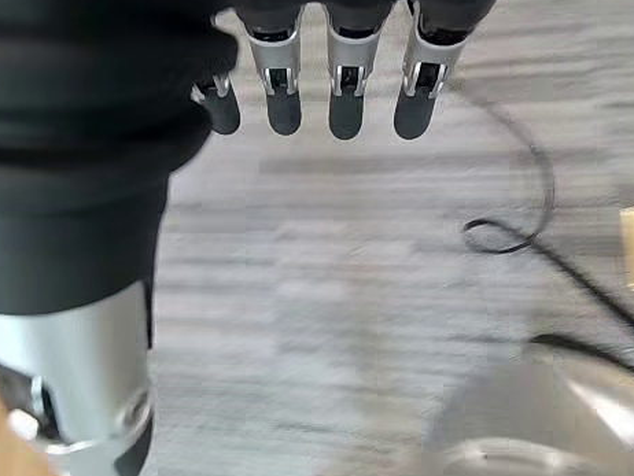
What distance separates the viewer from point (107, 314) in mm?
66

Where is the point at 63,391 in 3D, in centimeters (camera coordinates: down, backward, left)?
(2.3, -6.5, 3.8)

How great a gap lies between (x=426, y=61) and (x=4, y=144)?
4.67 inches

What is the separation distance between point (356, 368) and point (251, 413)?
0.519 ft

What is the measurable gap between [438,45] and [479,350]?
51.1 cm

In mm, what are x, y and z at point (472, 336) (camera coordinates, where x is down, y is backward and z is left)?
(128, -566, -202)

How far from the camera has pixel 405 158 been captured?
0.620 meters

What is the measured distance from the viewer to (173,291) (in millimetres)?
641

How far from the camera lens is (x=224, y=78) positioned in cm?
12.4

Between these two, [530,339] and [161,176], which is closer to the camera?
[161,176]

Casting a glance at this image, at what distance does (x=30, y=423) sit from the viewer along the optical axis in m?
0.068

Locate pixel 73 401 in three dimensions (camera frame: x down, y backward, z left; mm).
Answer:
(25, -66, 37)

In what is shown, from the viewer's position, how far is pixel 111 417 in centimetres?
7.1

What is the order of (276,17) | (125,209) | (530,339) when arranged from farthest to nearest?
(530,339)
(276,17)
(125,209)

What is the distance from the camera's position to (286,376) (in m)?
0.600

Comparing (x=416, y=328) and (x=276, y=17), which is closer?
(x=276, y=17)

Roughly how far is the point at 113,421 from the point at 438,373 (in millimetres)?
551

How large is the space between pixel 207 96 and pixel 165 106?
2.78 inches

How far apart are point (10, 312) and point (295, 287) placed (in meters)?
0.557

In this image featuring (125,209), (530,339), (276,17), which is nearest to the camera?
(125,209)

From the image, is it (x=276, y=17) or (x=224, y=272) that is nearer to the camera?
(x=276, y=17)

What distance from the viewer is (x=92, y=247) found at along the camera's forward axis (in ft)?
0.198

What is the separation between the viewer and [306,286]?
61.2cm
